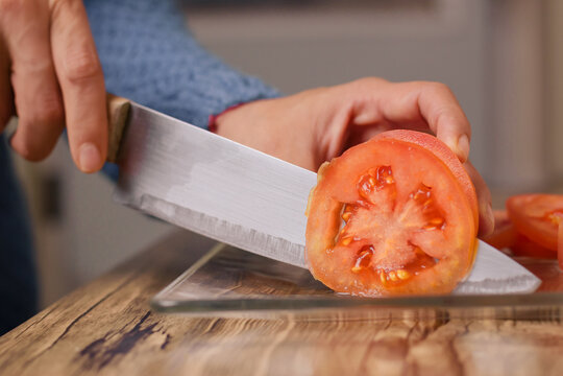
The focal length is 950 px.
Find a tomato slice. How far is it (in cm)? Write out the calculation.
Location: (392, 218)
Opposite edges: (307, 256), (471, 185)
Span in the image = √((471 − 307)² + (256 − 185)²) = 179 px
Physical span ≈ 6.8 cm
Distance = focal length × physical span / span in the image = 950 × 6.8 / 179 = 36.1 cm
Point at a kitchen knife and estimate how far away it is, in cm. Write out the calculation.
Location: (240, 193)
Opposite edges: (112, 146), (531, 290)
Span in the image = √((531 − 112)² + (290 − 146)²) = 443 px
Physical span ≈ 19.1 cm
Distance = focal length × physical span / span in the image = 950 × 19.1 / 443 = 41.0 cm
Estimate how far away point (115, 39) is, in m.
0.539
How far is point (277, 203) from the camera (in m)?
0.395
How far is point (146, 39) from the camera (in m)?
0.538
